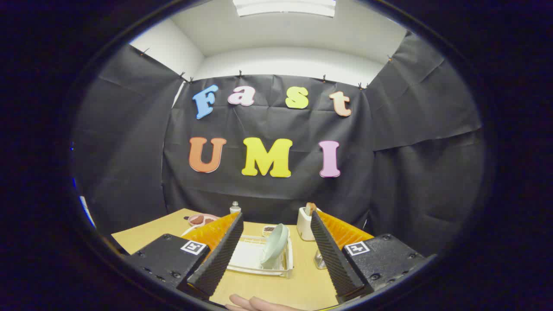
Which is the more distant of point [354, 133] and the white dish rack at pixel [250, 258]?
Point [354, 133]
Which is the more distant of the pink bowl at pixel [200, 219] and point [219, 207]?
Point [219, 207]
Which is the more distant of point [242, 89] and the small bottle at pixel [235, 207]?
Point [242, 89]
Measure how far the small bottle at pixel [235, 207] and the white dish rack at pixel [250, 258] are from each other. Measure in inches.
14.3 in
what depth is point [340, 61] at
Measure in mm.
1115 mm
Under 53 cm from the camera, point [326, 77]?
No
